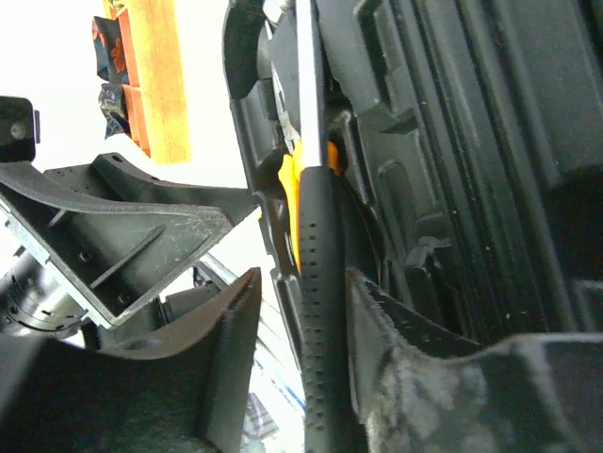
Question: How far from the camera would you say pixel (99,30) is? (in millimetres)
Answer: 450 millimetres.

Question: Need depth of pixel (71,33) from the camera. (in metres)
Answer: 0.58 metres.

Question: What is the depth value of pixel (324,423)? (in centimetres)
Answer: 12 centimetres.

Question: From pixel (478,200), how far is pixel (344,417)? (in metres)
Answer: 0.08 metres.

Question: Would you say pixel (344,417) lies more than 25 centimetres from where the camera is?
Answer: No.

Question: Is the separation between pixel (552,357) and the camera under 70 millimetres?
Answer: Yes.

